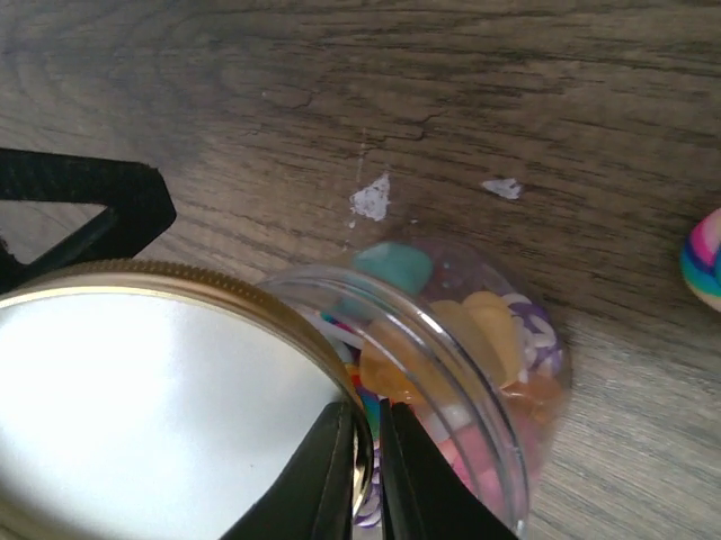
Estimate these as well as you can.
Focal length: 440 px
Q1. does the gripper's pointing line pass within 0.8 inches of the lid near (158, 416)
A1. no

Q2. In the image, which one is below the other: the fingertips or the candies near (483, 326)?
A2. the fingertips

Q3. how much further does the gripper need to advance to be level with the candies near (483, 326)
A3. about 21 millimetres

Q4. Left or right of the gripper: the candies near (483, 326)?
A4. right

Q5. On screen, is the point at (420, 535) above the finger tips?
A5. no

